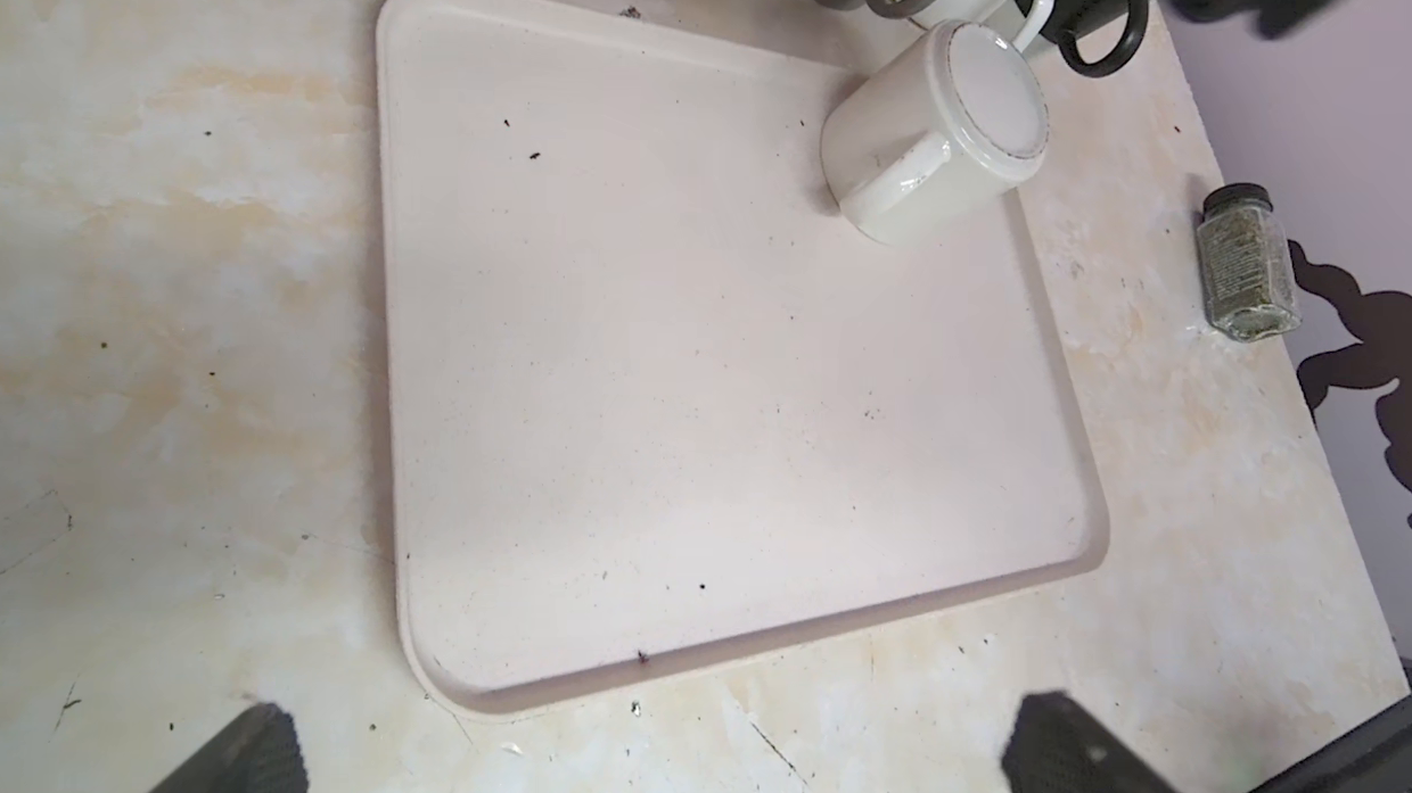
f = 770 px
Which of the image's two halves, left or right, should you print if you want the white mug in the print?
right
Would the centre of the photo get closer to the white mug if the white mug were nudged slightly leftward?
yes
